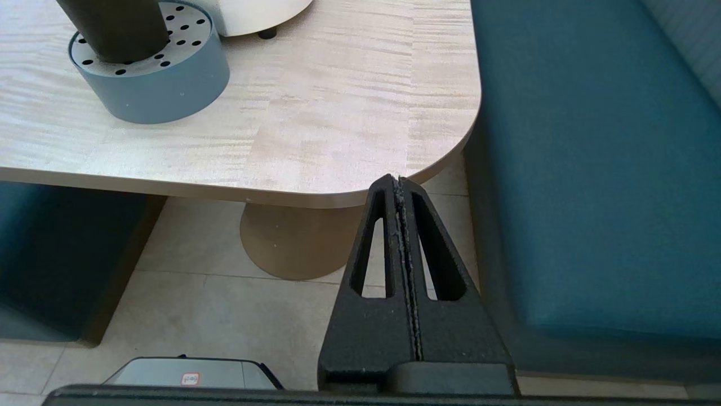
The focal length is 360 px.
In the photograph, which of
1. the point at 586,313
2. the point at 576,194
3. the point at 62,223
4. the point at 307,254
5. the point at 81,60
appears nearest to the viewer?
the point at 81,60

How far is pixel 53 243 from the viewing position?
719mm

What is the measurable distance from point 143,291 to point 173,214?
242 mm

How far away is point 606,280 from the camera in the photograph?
0.526 meters

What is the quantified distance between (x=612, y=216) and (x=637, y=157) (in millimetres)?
152

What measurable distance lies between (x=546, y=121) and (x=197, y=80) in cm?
62.9

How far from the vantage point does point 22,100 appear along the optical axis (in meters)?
0.339

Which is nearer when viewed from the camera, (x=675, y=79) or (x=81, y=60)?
(x=81, y=60)

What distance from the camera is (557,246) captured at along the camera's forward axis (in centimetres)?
56.0

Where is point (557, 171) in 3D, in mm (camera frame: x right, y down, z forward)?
(341, -61, 635)

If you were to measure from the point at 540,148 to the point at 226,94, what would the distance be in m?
0.556

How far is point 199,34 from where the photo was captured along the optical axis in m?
0.320

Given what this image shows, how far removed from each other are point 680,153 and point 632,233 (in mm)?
222

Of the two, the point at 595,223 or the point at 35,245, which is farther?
the point at 35,245

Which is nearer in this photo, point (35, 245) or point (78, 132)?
point (78, 132)

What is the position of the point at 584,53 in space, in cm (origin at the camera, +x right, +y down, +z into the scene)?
(49.4, -33.9, 80.6)

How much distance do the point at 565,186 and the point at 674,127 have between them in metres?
0.278

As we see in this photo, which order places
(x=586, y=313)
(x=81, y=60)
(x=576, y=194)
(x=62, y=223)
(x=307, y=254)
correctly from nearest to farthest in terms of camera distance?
1. (x=81, y=60)
2. (x=586, y=313)
3. (x=576, y=194)
4. (x=62, y=223)
5. (x=307, y=254)

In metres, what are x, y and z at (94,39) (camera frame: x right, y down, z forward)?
(-0.207, -0.129, 0.281)

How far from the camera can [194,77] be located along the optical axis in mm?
315

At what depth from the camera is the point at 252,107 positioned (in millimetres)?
325

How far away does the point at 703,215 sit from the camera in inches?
22.87

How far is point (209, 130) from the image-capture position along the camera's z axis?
1.019 ft
